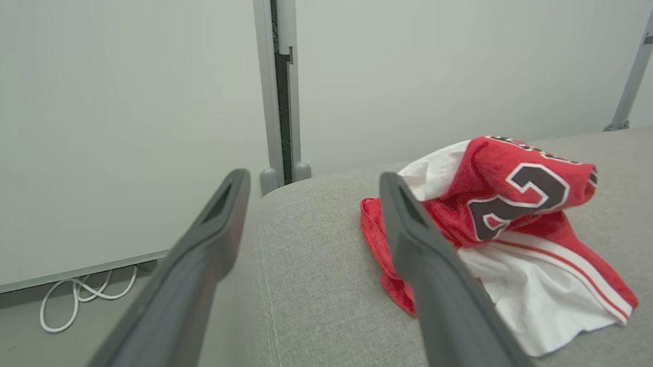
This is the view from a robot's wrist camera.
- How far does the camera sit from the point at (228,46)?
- approximately 57.4 centimetres
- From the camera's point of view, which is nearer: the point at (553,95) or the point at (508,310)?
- the point at (508,310)
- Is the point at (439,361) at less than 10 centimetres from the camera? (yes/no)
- yes
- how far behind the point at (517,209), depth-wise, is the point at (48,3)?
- approximately 23.3 centimetres
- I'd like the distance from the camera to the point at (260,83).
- approximately 62.7 centimetres
